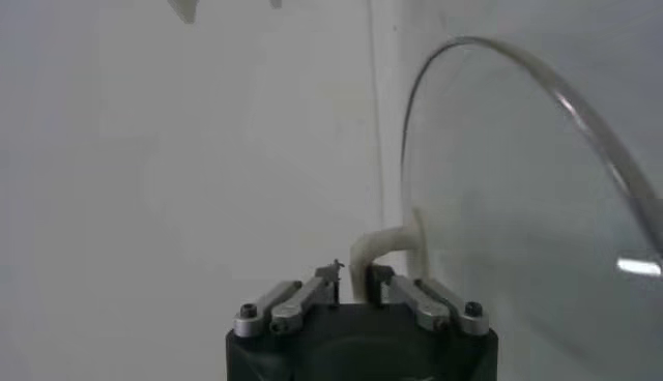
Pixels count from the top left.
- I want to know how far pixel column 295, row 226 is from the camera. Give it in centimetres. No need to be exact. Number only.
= 54
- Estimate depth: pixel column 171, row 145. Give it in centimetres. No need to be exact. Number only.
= 53
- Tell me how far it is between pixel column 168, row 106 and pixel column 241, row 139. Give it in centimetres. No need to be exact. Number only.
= 13
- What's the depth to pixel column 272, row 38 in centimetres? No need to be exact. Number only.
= 57
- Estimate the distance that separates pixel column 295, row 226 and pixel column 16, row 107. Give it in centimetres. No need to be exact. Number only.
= 46
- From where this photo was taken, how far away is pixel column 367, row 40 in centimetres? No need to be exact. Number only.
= 59
